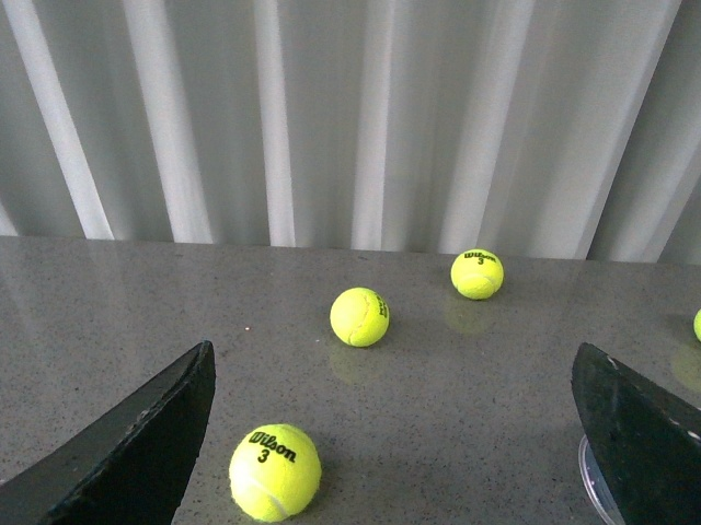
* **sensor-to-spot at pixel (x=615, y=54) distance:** 55.4 centimeters.
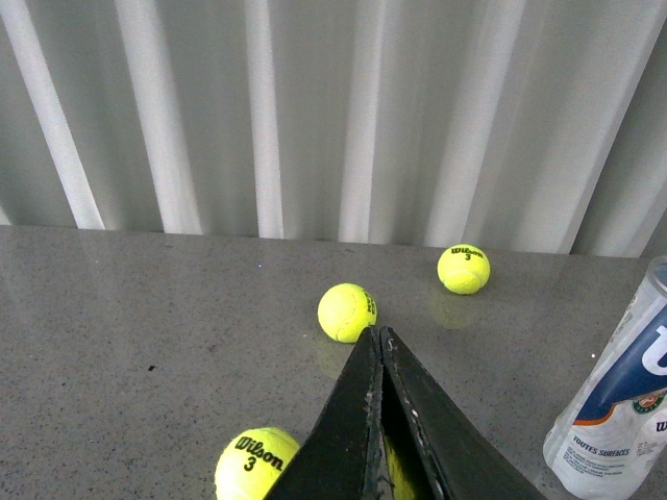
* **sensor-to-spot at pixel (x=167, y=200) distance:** 65.1 centimeters.
